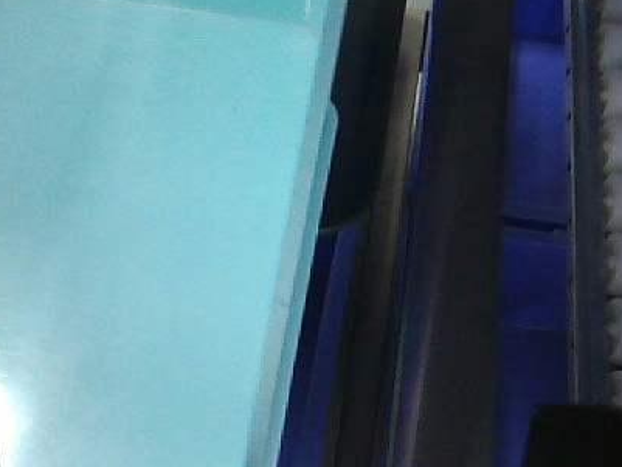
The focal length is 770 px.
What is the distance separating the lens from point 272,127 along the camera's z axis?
0.280 metres

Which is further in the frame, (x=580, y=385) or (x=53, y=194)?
(x=580, y=385)

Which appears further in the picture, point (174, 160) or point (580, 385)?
point (580, 385)

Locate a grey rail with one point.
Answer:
(458, 298)

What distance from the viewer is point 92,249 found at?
0.258m

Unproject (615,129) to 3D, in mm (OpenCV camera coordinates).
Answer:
(156, -53, 414)

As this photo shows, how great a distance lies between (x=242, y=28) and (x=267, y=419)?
0.158 m

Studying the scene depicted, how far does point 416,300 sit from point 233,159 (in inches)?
4.12

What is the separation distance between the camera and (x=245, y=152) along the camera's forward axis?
0.273 meters

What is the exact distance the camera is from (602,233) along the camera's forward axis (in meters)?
0.386

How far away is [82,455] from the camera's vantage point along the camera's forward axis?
0.791 ft

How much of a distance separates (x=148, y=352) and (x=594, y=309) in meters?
0.217

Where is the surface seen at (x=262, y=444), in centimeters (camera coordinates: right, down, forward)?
(-1.1, 5.0, 18.2)

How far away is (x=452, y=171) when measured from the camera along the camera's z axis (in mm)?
351

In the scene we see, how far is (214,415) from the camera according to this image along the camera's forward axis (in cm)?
25.3

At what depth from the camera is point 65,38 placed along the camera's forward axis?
279 mm
